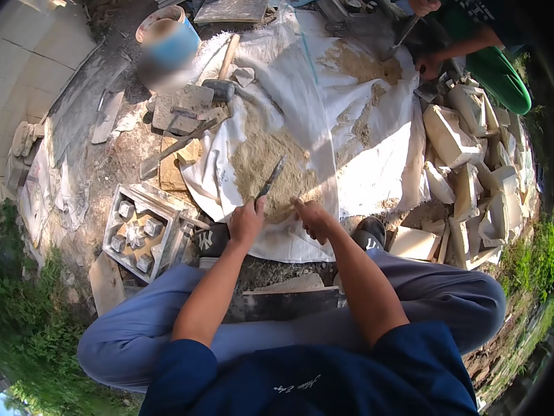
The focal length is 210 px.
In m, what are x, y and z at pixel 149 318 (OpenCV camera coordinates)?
(-0.263, 0.233, 0.345)

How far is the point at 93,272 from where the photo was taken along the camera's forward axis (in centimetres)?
62.7

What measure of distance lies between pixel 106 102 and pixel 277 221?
888 millimetres

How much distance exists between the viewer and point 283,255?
1.958ft

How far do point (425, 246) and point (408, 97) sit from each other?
1.649 feet

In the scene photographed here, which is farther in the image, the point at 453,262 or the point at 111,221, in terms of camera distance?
the point at 453,262

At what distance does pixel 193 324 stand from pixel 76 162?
0.948 meters

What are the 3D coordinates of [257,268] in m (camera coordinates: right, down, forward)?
(-0.059, 0.184, 0.631)

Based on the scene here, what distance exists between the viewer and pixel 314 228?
520 mm

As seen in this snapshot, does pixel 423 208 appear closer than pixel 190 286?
No

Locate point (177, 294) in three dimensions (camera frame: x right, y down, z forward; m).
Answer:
(-0.221, 0.195, 0.412)

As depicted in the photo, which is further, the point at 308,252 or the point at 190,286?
the point at 308,252

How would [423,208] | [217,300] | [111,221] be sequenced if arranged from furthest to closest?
[423,208]
[111,221]
[217,300]

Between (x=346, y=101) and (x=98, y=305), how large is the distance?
115.9 cm

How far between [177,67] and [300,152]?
50.9 centimetres

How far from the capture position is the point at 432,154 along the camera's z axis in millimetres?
569

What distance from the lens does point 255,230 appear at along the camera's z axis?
1.702 ft

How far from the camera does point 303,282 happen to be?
0.578 metres

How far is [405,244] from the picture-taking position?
612 millimetres

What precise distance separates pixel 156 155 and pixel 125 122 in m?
0.241

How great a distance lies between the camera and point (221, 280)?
416 millimetres

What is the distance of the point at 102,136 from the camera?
0.620 metres

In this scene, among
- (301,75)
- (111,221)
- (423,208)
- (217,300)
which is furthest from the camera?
(423,208)
